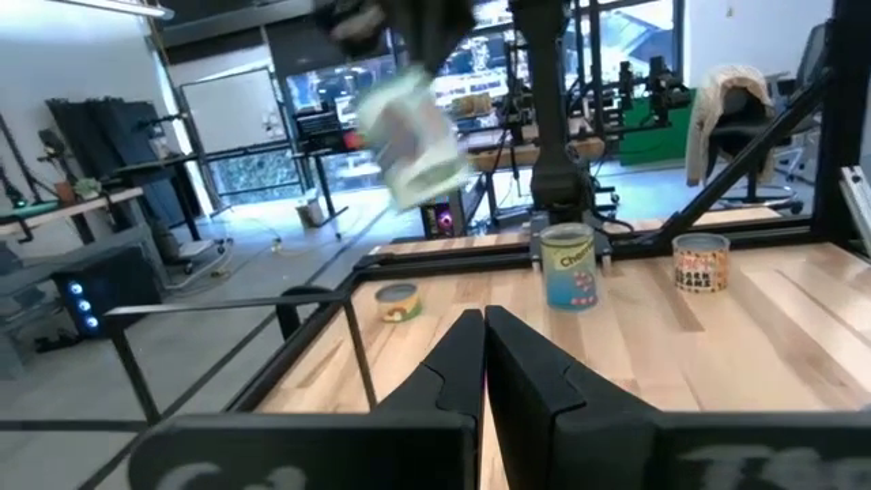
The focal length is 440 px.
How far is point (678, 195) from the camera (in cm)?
315.2
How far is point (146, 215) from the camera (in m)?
3.692
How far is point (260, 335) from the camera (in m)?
2.492
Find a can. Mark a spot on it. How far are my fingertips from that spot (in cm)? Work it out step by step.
Where the fingertips would meet: at (480, 326), depth: about 11.0 cm
Can: at (566, 238), depth: about 55.7 cm
Forward = object depth - fingertip depth = 55.7 - 11.0 = 44.7 cm
Right of the fingertips: about 15.0 cm
Down from the fingertips: about -3.2 cm
Straight-line distance = sqrt(forward^2 + right^2 + down^2) = sqrt(44.7^2 + 15.0^2 + (-3.2)^2) = 47.3 cm
